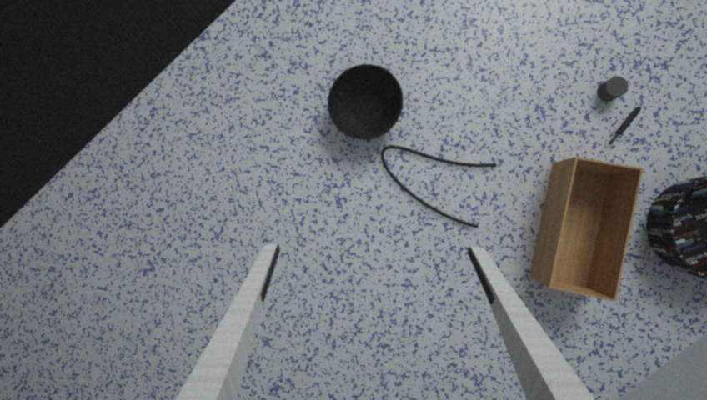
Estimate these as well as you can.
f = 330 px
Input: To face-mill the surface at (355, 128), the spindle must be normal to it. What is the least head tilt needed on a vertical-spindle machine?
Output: 43 deg
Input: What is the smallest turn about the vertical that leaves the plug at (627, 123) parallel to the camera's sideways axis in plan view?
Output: 52 deg
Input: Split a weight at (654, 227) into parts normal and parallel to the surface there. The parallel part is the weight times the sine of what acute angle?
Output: 85 deg
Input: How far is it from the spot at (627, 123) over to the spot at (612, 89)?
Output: 0.050 meters
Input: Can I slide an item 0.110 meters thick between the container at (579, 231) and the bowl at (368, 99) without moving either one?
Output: yes
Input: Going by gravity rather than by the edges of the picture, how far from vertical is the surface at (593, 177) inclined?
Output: 90 deg
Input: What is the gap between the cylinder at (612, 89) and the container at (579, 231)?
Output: 0.093 meters
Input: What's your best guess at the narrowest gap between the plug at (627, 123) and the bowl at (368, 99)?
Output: 0.275 meters
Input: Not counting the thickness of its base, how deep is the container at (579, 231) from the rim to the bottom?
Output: 0.057 meters
